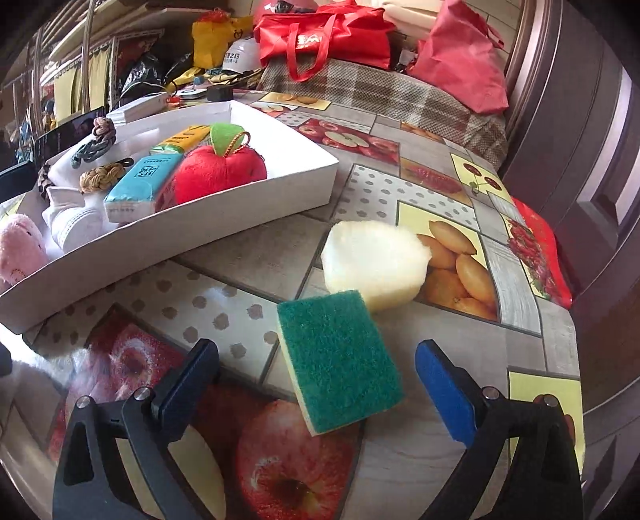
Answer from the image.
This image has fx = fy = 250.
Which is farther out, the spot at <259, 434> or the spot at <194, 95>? spot at <194, 95>
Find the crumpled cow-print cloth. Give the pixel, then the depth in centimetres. No crumpled cow-print cloth in this image
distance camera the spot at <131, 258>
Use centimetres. 12.0
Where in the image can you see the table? <524, 275>
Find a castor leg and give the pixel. Not in this picture
